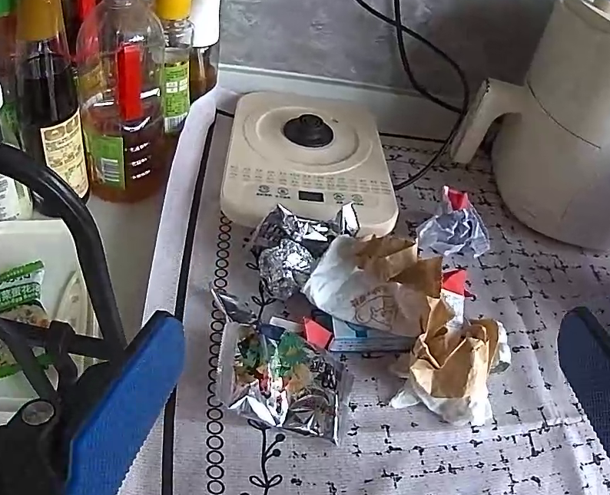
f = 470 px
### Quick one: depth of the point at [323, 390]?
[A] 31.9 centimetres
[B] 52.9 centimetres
[A] 31.9 centimetres

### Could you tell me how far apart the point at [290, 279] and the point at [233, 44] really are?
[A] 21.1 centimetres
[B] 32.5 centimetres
[B] 32.5 centimetres

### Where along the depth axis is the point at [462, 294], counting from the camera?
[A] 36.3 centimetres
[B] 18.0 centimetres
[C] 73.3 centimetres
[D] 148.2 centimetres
[A] 36.3 centimetres

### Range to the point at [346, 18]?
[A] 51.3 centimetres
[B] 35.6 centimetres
[A] 51.3 centimetres

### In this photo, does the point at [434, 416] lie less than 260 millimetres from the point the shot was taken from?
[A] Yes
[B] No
[B] No

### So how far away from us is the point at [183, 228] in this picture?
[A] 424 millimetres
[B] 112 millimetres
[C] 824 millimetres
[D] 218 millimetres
[A] 424 millimetres

